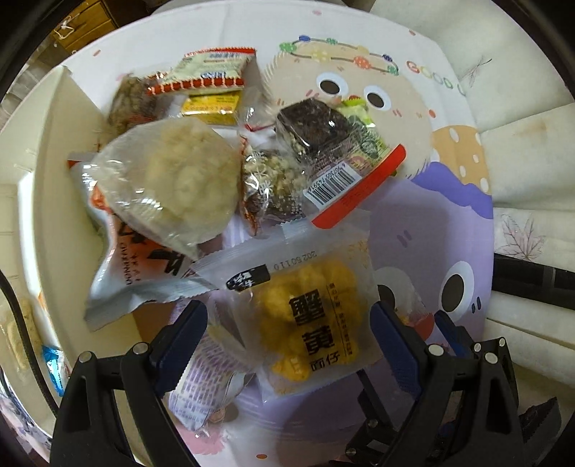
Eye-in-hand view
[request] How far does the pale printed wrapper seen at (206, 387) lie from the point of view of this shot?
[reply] 3.9 in.
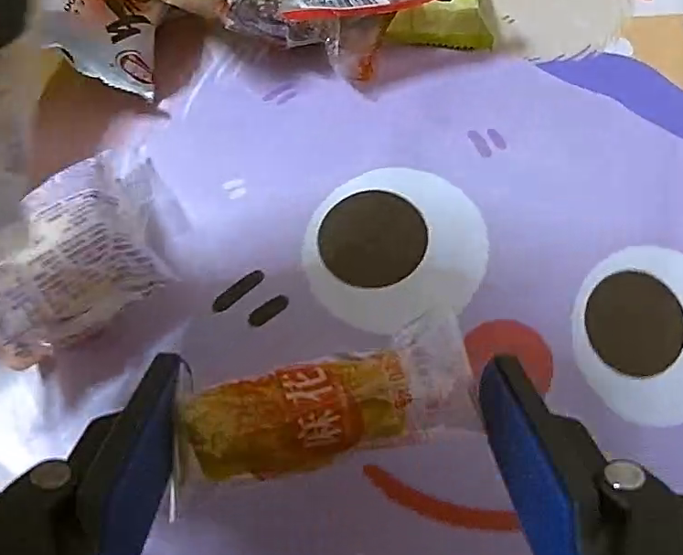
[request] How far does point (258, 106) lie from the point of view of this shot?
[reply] 9.5 in.
